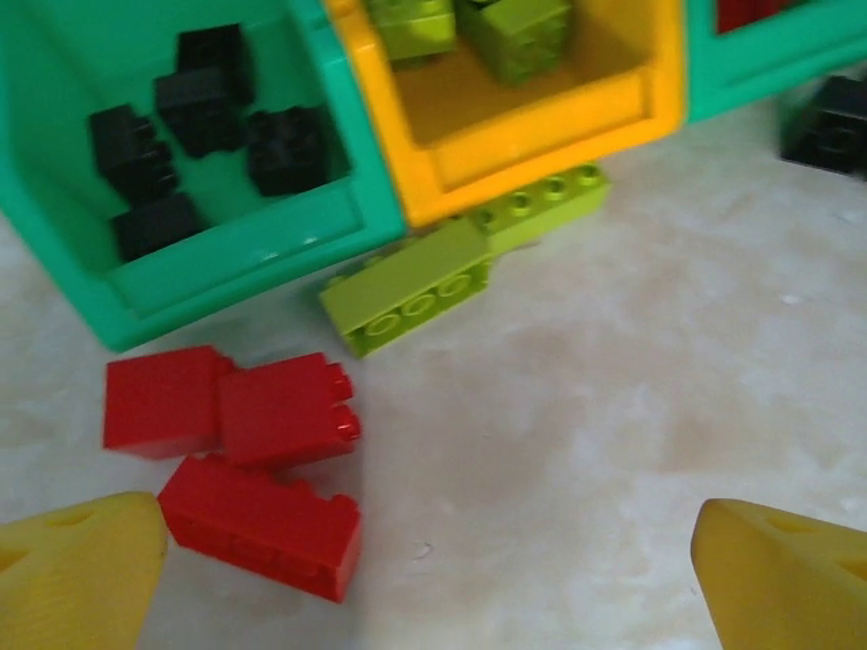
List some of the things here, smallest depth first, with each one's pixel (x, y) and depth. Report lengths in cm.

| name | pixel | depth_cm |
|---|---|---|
| red toy brick | [289, 535] | 16.4 |
| red toy brick | [291, 412] | 17.9 |
| red toy brick | [160, 405] | 18.3 |
| lime green toy brick | [397, 293] | 19.3 |
| orange plastic bin | [454, 138] | 19.5 |
| black toy brick | [140, 232] | 20.5 |
| lime green toy brick | [514, 220] | 21.5 |
| green plastic bin | [812, 38] | 21.6 |
| black toy brick | [126, 149] | 21.9 |
| black toy brick | [829, 134] | 22.2 |
| black toy brick | [197, 107] | 22.9 |
| black toy brick | [287, 148] | 22.9 |
| lime green toy brick | [518, 41] | 23.4 |
| green plastic bin | [61, 61] | 23.4 |
| black toy brick | [226, 49] | 25.0 |

